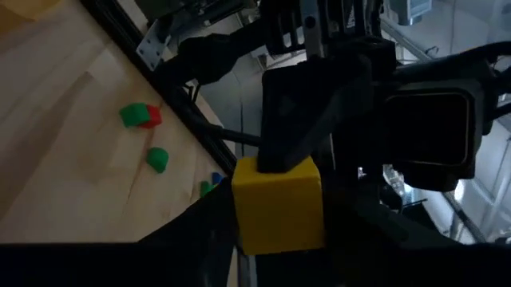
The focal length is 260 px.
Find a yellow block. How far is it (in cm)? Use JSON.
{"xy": [277, 198], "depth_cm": 9.0}
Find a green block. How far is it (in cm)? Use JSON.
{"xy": [156, 159], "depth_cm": 43.5}
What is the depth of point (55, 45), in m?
0.341
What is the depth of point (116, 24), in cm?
46.1
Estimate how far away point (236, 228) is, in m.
0.097
